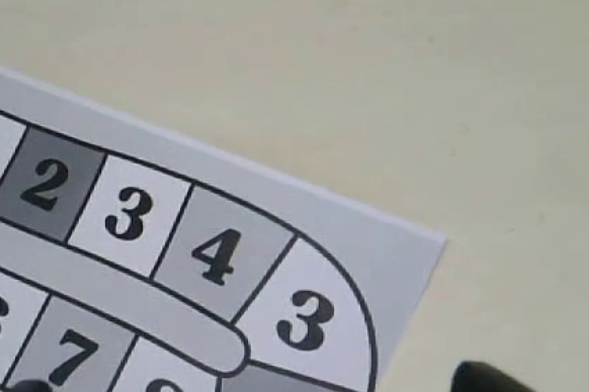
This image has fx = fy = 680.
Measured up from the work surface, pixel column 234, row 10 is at 0 cm.
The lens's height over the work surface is 25 cm.
